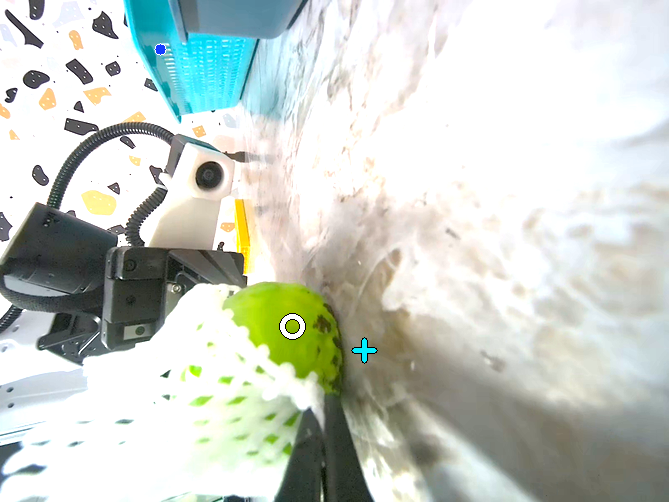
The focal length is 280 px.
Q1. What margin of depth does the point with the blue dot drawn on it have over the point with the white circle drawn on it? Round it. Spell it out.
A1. thirteen centimetres

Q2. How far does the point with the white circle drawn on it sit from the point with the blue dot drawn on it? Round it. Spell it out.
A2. twenty-seven centimetres

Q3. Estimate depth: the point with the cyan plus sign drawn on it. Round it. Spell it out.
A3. eleven centimetres

